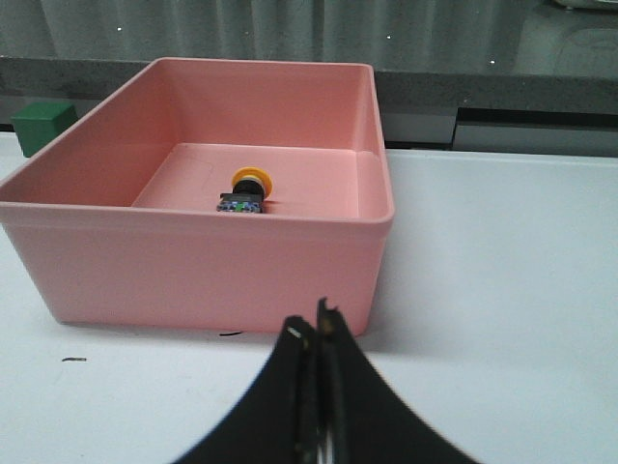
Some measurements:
- axial distance tip to the pink bin seen at (208, 242): 15.8 centimeters
- the button seen at (245, 191) sideways correction: 6.0 centimeters left
- the button seen at (245, 191) z-depth: 42.8 centimeters
- the pink bin seen at (208, 242) lateral side: Left
